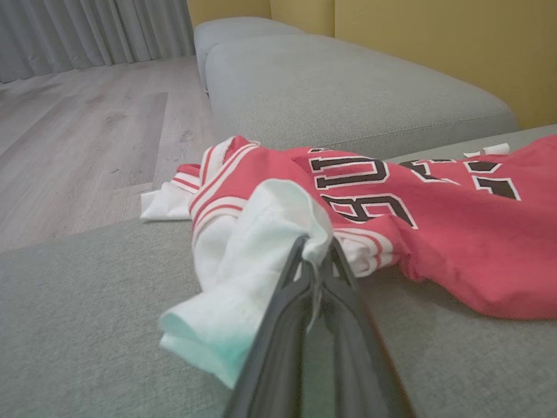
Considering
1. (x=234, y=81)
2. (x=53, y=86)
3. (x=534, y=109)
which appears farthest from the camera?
(x=53, y=86)

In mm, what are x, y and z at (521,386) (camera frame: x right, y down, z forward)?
(107, 79, 105)

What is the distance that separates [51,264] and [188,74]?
8.001 ft

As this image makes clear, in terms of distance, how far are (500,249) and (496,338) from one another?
0.182 feet

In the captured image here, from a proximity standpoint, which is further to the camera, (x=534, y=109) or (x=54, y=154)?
(x=54, y=154)

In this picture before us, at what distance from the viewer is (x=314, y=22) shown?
1462mm

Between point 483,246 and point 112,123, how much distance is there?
5.944ft

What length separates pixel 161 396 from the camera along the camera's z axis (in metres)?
0.129

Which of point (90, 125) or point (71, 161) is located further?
point (90, 125)

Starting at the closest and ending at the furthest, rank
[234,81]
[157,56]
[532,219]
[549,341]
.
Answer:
[549,341] → [532,219] → [234,81] → [157,56]

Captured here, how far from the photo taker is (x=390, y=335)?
133 millimetres

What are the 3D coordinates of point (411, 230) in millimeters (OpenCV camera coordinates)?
(82, 13, 167)

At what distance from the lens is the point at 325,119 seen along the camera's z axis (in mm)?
466

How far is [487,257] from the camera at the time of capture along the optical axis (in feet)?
0.495

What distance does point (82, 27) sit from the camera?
2761mm

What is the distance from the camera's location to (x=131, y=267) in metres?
0.209

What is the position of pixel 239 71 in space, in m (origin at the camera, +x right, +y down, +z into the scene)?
(-0.099, -0.357, 0.767)

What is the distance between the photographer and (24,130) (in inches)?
64.68

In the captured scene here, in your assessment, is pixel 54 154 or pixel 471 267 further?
pixel 54 154

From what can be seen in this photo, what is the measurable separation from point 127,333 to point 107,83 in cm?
271.6

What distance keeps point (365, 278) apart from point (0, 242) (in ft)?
3.636

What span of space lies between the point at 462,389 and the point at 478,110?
0.549 meters

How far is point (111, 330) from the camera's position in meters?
0.164
